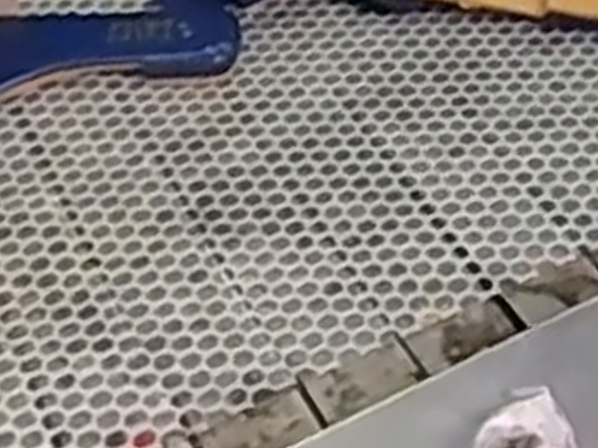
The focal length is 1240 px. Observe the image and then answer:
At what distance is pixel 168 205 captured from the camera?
0.817 m

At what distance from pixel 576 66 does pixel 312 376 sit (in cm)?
31.6

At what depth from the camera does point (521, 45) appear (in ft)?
2.929

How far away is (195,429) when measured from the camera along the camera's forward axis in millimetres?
701

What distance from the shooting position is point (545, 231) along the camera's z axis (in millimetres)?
771

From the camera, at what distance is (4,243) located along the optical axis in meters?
0.805

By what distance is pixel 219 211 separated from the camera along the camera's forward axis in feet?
2.656

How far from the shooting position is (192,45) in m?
0.897

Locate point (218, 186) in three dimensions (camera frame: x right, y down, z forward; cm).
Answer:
(-5.2, -2.4, 82.4)

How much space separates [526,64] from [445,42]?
0.063 meters

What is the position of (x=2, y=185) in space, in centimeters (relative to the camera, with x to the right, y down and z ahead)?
(-19.2, -2.5, 84.4)

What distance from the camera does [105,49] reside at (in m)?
0.913

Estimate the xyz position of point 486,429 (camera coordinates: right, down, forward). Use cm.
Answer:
(9.5, 10.4, 62.2)

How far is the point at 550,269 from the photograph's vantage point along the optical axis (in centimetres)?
75.0
